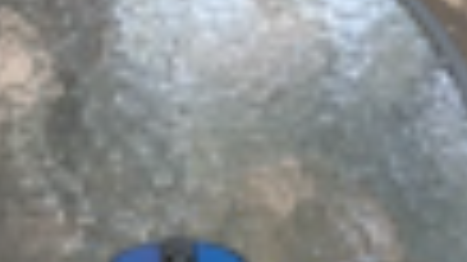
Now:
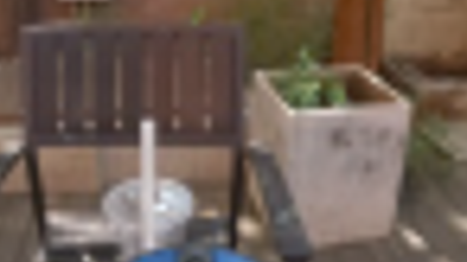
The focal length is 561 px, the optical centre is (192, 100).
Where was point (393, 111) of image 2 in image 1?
out of view
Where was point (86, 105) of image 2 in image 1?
out of view
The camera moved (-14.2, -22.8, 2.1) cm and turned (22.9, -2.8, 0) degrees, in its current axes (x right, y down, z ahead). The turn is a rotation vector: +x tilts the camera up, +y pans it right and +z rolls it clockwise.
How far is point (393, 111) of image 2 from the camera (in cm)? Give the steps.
In image 1: out of view, so can't triangulate
Depth ≈ 168.7 cm
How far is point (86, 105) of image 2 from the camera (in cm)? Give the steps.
In image 1: out of view, so can't triangulate
Depth ≈ 118.1 cm
